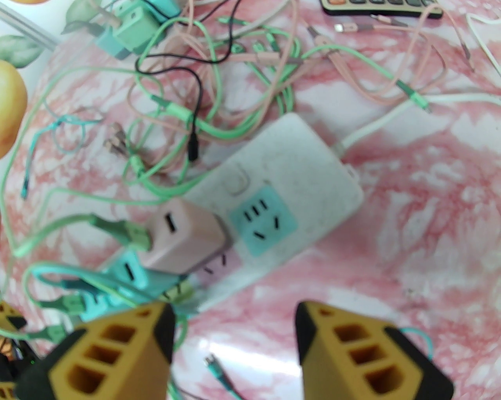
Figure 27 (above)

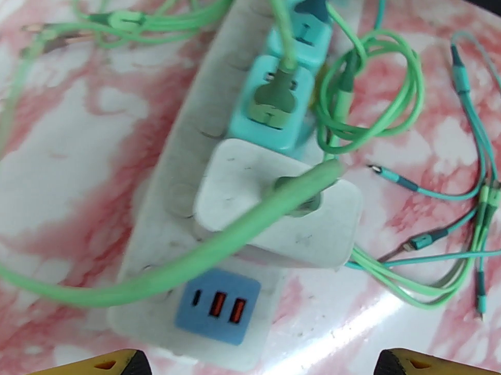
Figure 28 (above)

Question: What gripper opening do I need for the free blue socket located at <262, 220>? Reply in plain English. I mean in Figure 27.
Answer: Just about 3.5 cm.

